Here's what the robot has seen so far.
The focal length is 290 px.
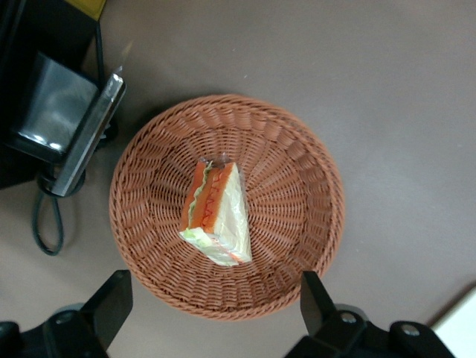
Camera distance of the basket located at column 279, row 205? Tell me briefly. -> Roughly 15.4 inches from the viewpoint.
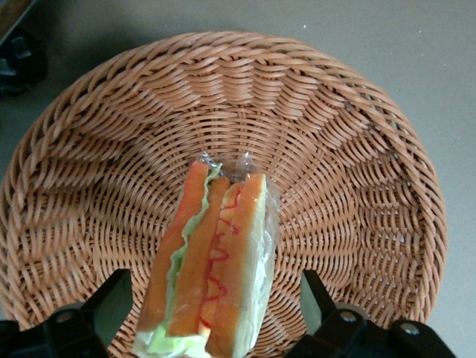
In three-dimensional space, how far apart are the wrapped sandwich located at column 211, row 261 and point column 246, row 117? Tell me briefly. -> Just about 4.5 inches.
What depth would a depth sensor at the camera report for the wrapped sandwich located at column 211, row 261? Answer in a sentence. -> The wrapped sandwich located at column 211, row 261 sits about 5.3 inches away.
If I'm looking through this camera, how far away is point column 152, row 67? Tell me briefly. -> Around 6.2 inches.
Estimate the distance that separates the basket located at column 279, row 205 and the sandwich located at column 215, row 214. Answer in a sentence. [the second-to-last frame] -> The distance is about 5.0 inches.
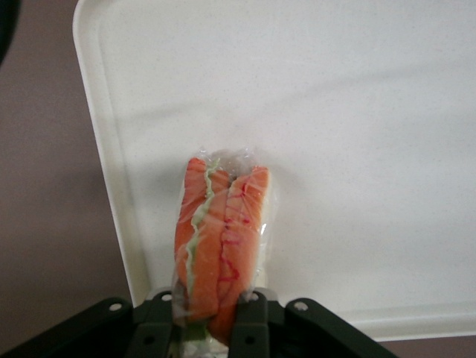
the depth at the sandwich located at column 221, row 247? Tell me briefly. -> Depth: 4.9 inches.
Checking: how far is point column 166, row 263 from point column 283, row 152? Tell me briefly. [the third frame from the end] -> Estimated: 8.8 inches.
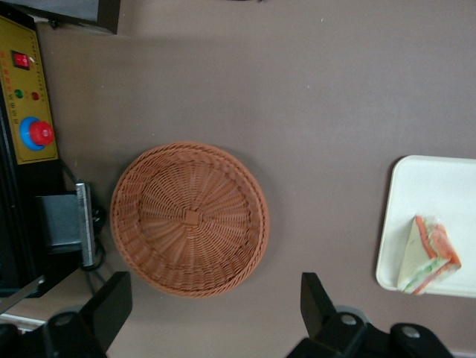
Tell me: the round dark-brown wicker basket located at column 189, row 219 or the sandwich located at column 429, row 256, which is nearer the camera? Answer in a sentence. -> The sandwich is nearer.
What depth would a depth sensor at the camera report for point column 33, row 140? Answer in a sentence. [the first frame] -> The camera is 13.4 inches from point column 33, row 140.
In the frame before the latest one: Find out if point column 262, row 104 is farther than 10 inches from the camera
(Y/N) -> N
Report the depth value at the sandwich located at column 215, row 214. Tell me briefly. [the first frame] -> Maybe 11.4 inches.
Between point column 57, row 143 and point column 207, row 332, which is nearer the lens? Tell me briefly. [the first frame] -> Point column 57, row 143, it seems.
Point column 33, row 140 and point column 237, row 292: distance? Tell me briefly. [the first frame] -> Around 12.7 inches.
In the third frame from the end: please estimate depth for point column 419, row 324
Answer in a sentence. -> Point column 419, row 324 sits about 3.9 inches away.
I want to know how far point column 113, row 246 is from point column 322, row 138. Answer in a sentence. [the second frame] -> I'd say 7.0 inches.
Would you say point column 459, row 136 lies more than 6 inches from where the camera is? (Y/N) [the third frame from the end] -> Y
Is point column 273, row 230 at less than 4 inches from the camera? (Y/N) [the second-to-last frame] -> N
